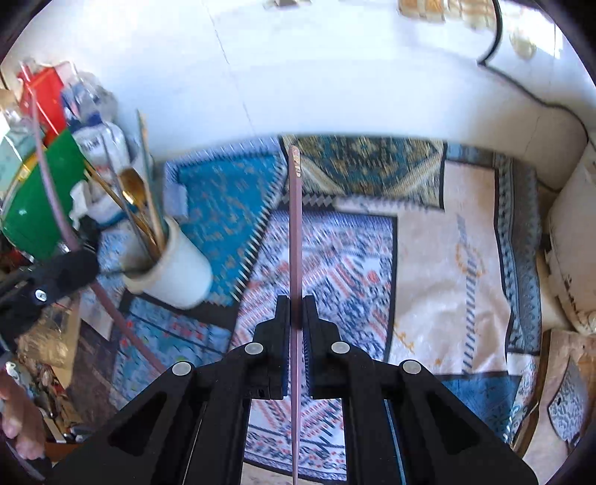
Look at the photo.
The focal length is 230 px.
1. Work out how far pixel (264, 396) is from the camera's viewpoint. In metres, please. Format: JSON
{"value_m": 0.065}
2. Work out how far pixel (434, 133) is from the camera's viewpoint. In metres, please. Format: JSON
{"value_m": 0.244}
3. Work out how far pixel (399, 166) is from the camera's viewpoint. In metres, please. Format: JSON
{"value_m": 0.294}
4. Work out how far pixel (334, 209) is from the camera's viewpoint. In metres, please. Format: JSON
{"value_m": 0.305}
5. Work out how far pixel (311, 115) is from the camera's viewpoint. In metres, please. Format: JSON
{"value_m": 0.283}
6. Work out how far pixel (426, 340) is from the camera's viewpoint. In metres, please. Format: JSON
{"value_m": 0.199}
